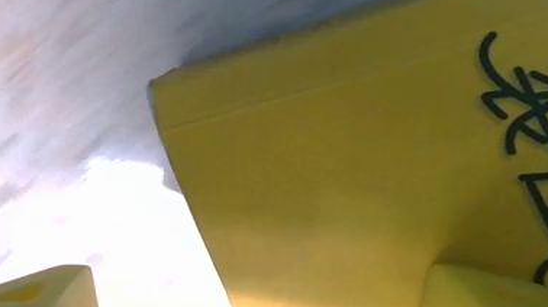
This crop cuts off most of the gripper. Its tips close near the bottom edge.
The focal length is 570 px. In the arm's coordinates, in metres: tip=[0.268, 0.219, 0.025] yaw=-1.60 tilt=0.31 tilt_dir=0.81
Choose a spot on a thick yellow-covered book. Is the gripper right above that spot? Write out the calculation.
Thick yellow-covered book: pixel (506, 120)
Where the gripper would land: (264, 284)
Gap right in the image ≈ 0.035 m
Gap up in the image ≈ 0.031 m
Image right, in the arm's axes = (cos(yaw), sin(yaw)) = (cos(-1.60), sin(-1.60)) = (-0.029, -1.000)
Image up, in the arm's axes = (-sin(yaw), cos(yaw)) = (1.000, -0.029)
Move = gap right × image right + gap up × image up = 0.035 × (-0.029, -1.000) + 0.031 × (1.000, -0.029) = (0.030, -0.036) m
Goal = tip + move = (0.268, 0.219) + (0.030, -0.036) = (0.298, 0.183) m
Distance to move = √(0.030² + (-0.036)²) = 0.047 m
Lined up (within 0.02 m)? 0.047 ≥ 0.02, so no
